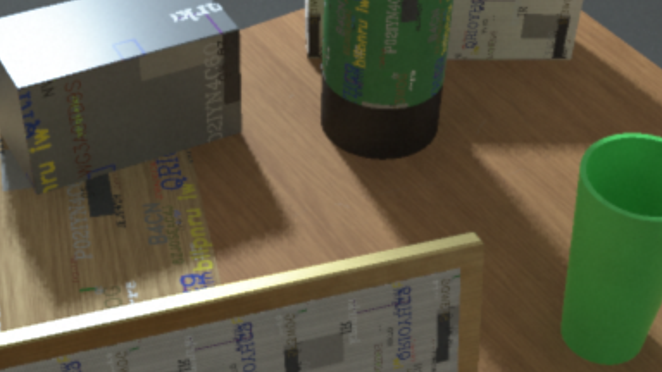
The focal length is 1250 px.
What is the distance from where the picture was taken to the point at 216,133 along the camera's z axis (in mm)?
785

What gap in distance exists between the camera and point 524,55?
0.865m

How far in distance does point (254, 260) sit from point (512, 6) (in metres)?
0.263

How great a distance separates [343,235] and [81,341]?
1.106 ft

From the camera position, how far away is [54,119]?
71.8 centimetres

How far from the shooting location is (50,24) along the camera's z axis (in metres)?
0.739

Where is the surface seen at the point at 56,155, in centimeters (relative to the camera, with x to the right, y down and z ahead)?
(-15.8, -1.7, 73.4)

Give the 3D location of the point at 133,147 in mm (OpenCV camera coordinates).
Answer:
(-118, -23, 759)

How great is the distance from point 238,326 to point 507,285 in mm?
311

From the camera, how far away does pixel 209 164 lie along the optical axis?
77.3 cm

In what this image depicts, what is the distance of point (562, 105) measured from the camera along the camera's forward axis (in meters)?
0.830

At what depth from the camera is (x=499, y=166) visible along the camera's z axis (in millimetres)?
782

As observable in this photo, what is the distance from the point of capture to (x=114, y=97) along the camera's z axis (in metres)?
0.729

